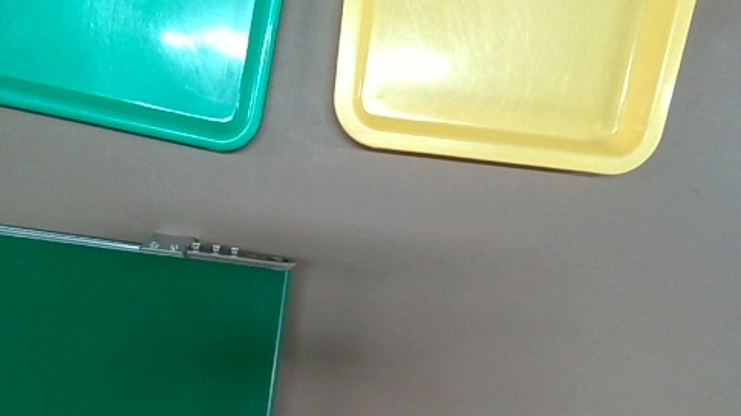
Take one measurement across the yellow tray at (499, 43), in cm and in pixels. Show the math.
Physical size ≈ 26.3 cm
Edges: (344, 17), (682, 52)
Size in the image = sqrt((682 - 344)^2 + (52 - 17)^2) = 340 px
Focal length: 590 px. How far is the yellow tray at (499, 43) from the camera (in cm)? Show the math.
Distance = focal length * physical size / size in the image = 590 * 26.3 / 340 = 45.6 cm
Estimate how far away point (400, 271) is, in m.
0.519
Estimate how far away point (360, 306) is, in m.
0.525
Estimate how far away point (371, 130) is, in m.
0.464
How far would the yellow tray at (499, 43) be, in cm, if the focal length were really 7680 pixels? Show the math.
Distance = focal length * physical size / size in the image = 7680 * 26.3 / 340 = 594.1 cm
